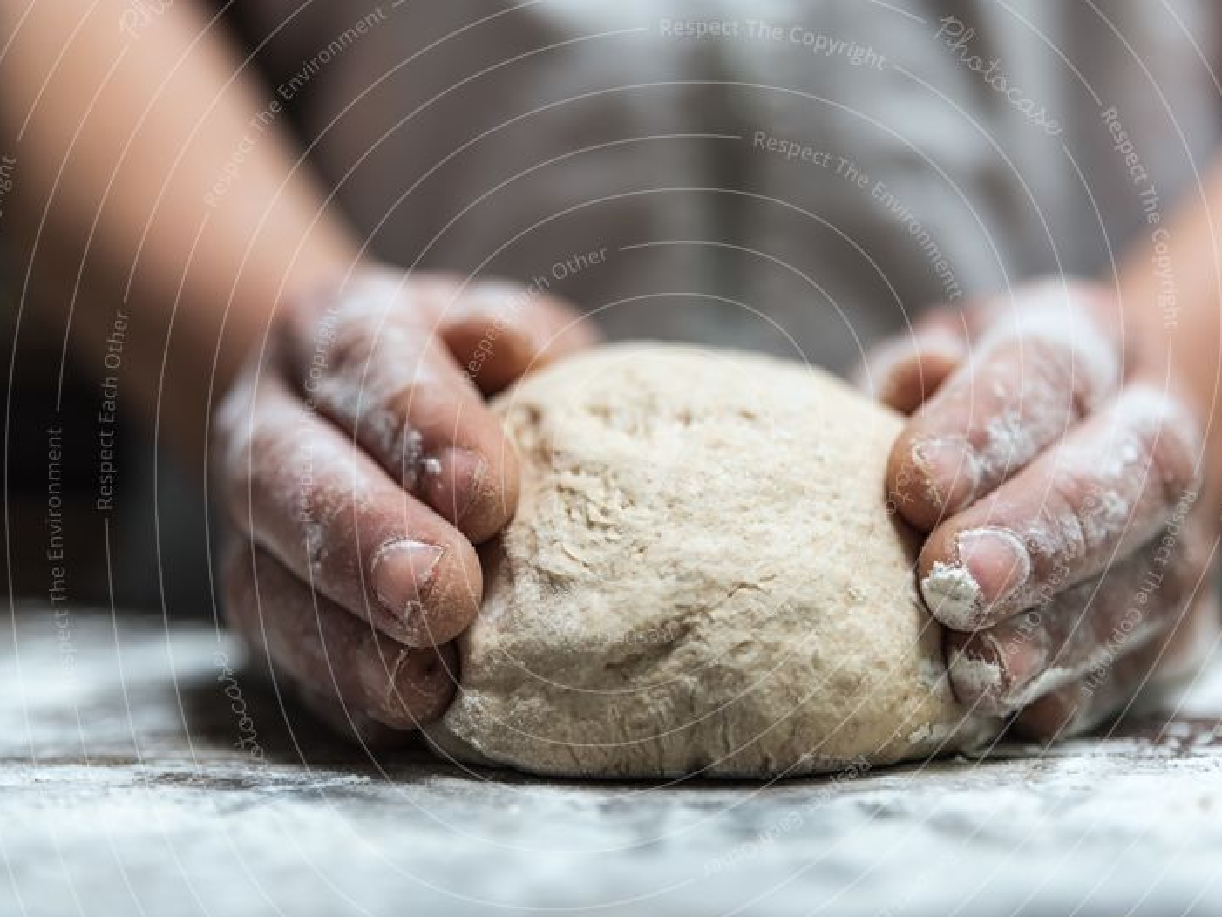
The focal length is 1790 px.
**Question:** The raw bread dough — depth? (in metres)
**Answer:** ~0.377 meters

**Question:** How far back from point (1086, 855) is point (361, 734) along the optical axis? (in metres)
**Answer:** ~0.061 meters

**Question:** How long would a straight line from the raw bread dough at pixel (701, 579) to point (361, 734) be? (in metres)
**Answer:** ~0.088 meters

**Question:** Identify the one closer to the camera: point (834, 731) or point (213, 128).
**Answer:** Point (834, 731)

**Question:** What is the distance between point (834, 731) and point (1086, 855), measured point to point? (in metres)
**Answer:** ~0.060 meters

